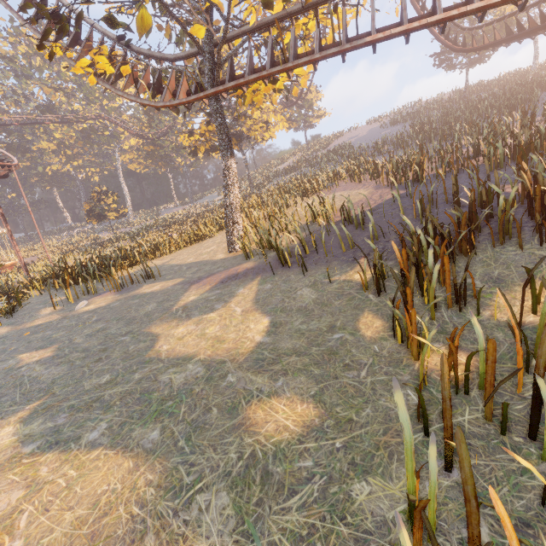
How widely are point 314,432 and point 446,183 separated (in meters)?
11.2

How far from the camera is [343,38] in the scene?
898 centimetres

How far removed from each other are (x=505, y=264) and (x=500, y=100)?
31802 millimetres

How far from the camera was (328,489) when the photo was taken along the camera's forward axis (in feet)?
8.16

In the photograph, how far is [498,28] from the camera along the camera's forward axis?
107 ft

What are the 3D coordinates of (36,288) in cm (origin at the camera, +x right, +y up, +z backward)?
(-1251, -83, -1442)

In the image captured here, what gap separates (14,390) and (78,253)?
31765mm

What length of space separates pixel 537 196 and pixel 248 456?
6581 millimetres

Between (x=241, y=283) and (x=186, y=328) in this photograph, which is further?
(x=241, y=283)

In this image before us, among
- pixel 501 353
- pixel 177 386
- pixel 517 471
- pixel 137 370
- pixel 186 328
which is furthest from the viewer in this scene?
pixel 186 328

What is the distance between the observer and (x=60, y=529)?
2.55 meters

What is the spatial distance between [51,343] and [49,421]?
3.92 meters

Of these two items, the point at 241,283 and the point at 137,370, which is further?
the point at 241,283

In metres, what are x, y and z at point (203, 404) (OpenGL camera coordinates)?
(-0.98, -1.85, -3.84)

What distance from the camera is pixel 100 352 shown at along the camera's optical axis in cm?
598

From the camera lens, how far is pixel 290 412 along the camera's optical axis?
11.3ft

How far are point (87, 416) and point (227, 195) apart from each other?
31.8ft

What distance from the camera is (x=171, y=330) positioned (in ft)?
21.1

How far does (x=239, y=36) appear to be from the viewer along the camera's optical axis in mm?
10367

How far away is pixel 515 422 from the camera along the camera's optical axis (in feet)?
9.05

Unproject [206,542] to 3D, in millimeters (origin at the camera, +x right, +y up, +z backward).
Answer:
(-553, -2224, -2256)

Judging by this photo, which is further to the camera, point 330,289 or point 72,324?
point 72,324

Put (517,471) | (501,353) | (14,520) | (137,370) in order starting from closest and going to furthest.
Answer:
(517,471) → (14,520) → (501,353) → (137,370)
